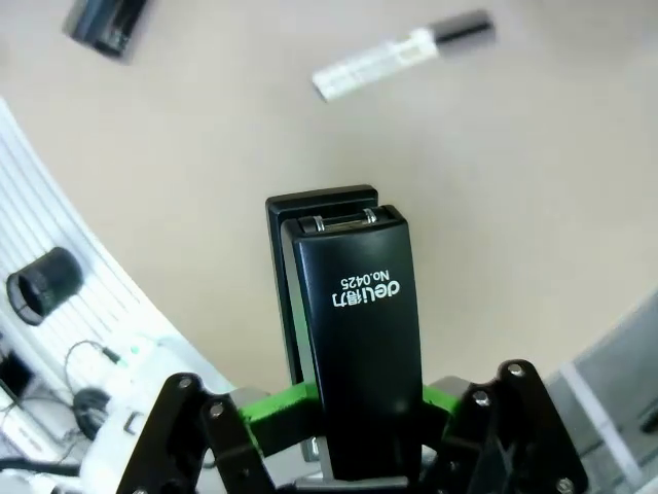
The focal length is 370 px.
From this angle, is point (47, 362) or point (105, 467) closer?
point (105, 467)

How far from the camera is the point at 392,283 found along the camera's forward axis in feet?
0.330

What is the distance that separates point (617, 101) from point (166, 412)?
14.32 inches

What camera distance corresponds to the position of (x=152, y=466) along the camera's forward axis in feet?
0.244

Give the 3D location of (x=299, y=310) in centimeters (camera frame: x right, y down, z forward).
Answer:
(-0.8, 1.5, 10.1)

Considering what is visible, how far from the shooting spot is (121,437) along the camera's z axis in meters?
0.341

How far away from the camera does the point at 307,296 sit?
97mm

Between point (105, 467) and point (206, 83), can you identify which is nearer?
point (206, 83)

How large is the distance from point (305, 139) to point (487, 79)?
141mm

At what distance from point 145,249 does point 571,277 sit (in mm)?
376

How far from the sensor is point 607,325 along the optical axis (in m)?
0.308

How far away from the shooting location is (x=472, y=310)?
303 millimetres

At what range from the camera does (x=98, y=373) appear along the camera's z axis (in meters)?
0.531

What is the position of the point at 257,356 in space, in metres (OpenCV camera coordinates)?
(-0.066, 0.092, 0.329)

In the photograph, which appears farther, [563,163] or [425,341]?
[425,341]

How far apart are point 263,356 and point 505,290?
0.726 ft

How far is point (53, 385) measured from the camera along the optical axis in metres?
0.556

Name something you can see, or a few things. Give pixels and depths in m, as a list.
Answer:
- black stapler (355, 310): 0.099 m
- tabletop (514, 206): 0.269 m
